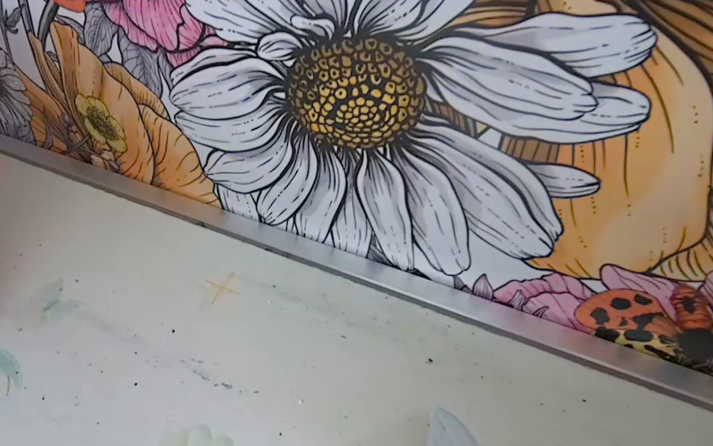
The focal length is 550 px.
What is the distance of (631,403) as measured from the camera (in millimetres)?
381

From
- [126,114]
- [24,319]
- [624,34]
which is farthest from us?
[126,114]

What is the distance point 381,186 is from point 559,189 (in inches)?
4.78

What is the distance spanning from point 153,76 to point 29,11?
0.139 m

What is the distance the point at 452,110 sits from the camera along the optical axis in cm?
37.8

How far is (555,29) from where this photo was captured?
0.328m

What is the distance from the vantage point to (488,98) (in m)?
0.364

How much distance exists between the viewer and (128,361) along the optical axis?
0.389m

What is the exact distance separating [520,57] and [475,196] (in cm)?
9.5

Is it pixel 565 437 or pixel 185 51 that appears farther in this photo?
pixel 185 51

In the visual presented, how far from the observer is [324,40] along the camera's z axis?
15.10 inches

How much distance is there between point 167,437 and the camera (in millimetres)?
347

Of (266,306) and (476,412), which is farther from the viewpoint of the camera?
(266,306)

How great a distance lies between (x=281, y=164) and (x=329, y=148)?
0.169 ft

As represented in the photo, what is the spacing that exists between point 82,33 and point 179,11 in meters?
0.121

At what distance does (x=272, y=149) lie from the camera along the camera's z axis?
46.0cm

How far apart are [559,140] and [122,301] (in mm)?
334

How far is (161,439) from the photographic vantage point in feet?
1.133

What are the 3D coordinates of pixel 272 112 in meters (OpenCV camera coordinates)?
(-0.068, -0.077, 0.437)

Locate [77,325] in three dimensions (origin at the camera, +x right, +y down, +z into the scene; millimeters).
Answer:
(-229, 77, 410)

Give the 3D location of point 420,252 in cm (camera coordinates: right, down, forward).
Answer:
(4.8, 2.6, 46.4)

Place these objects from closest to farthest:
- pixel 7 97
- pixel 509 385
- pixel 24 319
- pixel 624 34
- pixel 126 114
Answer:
pixel 624 34 → pixel 509 385 → pixel 24 319 → pixel 126 114 → pixel 7 97

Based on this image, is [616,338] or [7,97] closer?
[616,338]
